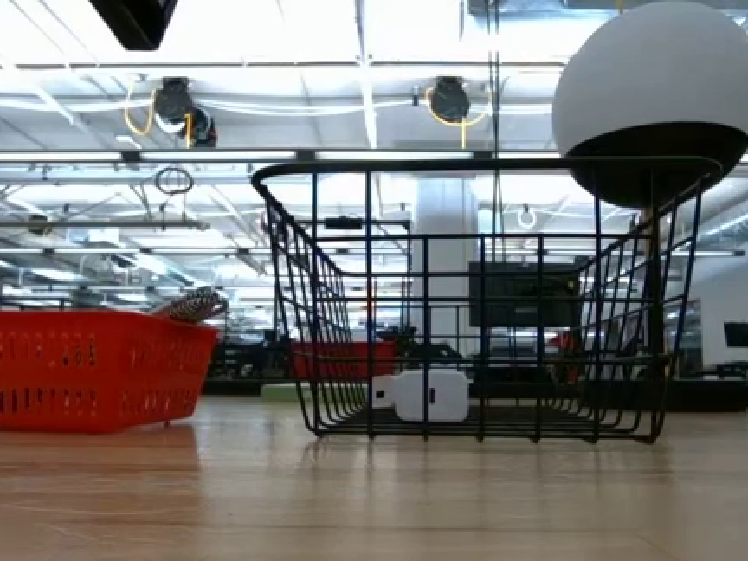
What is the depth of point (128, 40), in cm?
25.7
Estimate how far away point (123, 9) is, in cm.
24.0
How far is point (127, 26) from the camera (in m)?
0.249
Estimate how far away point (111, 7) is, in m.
0.240
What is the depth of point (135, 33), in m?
0.252
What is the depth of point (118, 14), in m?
0.243
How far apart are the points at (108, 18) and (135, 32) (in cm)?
1.2
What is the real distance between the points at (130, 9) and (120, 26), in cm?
1.4
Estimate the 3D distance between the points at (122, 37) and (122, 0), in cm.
2.3
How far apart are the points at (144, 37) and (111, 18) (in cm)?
1.4
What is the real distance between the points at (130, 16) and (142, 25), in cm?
0.5
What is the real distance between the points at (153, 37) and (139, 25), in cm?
0.8
